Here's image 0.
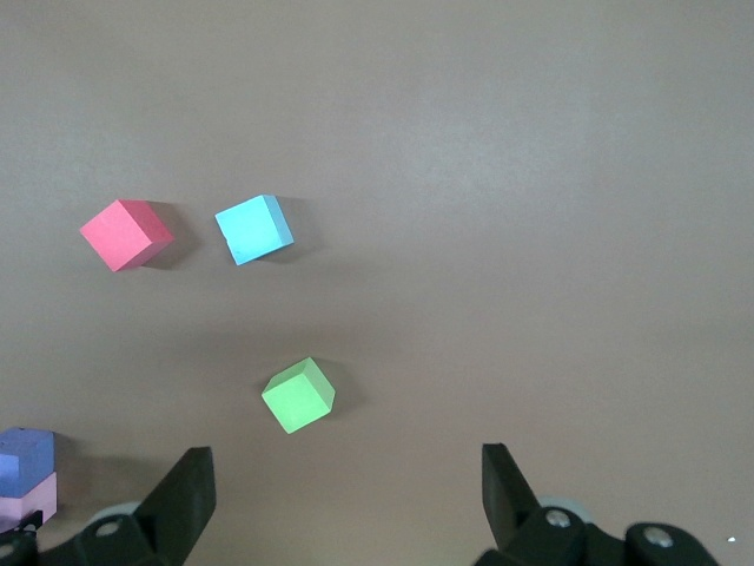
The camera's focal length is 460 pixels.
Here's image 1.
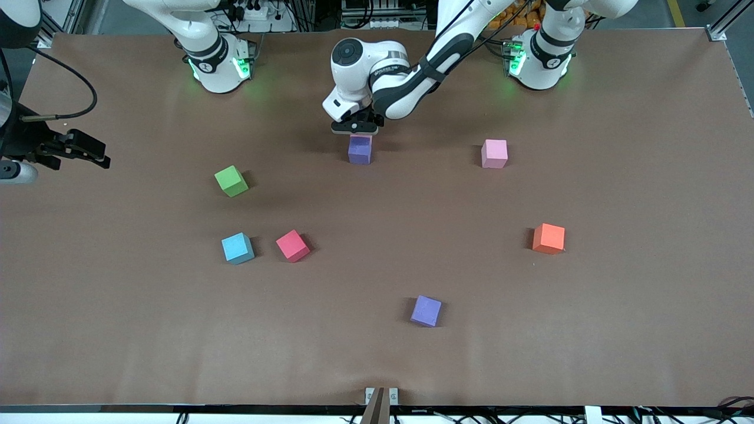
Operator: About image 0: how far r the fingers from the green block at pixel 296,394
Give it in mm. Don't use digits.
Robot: three hundred eighty-four millimetres
